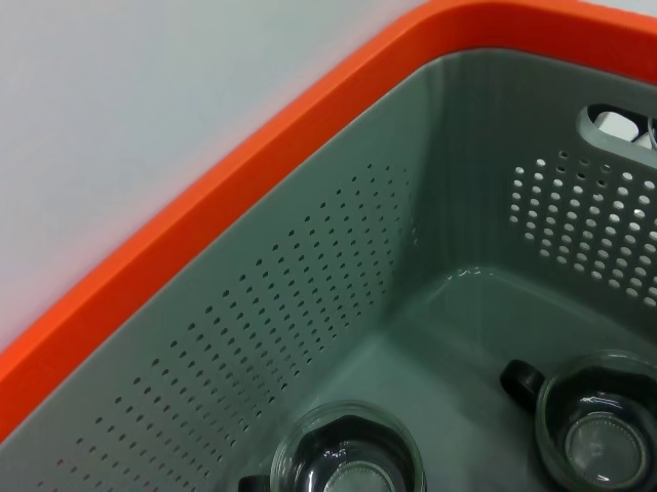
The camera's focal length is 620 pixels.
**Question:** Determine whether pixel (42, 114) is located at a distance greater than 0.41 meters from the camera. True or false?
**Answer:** False

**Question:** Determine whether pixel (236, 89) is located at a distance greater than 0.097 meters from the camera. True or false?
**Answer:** True

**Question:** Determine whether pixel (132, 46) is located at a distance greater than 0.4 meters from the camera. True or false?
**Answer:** False

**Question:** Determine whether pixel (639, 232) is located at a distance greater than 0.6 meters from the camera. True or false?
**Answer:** False

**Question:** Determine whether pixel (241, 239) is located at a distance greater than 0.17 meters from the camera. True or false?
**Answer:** True

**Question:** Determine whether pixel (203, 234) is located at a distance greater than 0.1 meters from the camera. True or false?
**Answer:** True

